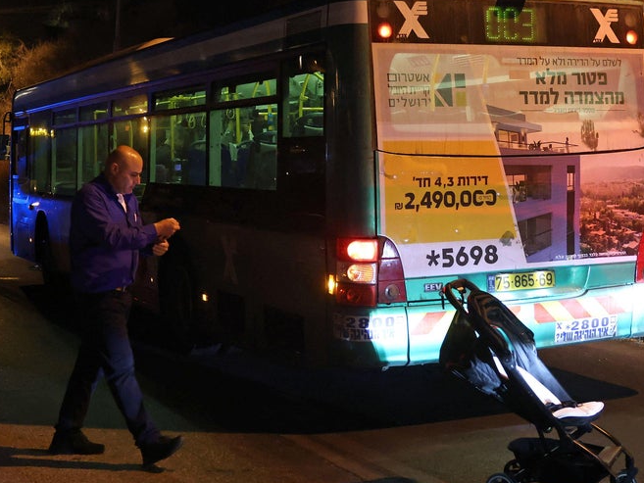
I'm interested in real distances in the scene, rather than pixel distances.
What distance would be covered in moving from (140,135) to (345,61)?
403 centimetres

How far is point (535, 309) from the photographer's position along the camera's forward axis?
688 centimetres

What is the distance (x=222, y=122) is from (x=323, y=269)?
213 centimetres

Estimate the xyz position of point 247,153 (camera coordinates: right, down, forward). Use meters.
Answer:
(-0.59, -0.70, 7.69)

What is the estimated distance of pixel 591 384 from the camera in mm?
7973

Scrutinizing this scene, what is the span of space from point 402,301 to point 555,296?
4.13 ft

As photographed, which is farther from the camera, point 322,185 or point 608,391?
point 608,391

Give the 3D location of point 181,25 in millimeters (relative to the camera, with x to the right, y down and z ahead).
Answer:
(-5525, -8499, 38057)

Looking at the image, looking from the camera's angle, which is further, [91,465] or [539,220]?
[539,220]

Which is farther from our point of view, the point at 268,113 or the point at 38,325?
the point at 38,325

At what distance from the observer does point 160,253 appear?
5815mm

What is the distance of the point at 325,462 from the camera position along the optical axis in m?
5.96

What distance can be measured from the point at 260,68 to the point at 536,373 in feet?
11.0

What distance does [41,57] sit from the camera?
43094mm

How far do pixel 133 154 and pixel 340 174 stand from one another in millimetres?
1375

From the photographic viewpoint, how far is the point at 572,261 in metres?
7.03

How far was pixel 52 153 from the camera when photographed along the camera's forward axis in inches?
505

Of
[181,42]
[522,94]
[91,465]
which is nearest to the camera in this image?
[91,465]

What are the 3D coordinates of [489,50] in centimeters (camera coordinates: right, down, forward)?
(116, -132, 671)

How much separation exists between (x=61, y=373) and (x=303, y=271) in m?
2.74

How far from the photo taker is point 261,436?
21.5 feet

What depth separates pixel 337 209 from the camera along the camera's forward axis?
20.8 ft

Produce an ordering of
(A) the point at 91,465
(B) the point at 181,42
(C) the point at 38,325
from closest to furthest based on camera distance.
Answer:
(A) the point at 91,465, (B) the point at 181,42, (C) the point at 38,325
